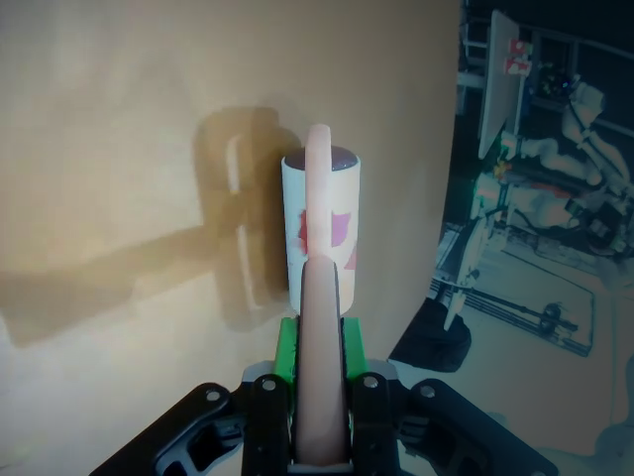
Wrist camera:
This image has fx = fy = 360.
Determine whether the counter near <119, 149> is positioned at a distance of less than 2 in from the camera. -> No
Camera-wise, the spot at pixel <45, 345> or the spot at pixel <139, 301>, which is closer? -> The spot at pixel <45, 345>
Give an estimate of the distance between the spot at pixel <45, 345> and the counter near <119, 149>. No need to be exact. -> 3 in
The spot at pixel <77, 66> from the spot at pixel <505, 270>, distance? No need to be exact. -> 172 in
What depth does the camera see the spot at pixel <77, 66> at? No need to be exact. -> 4 in
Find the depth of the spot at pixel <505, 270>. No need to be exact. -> 149 in
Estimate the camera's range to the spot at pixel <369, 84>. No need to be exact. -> 10 in
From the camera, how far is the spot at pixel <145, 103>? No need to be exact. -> 5 in
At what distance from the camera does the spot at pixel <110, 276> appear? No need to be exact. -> 5 in
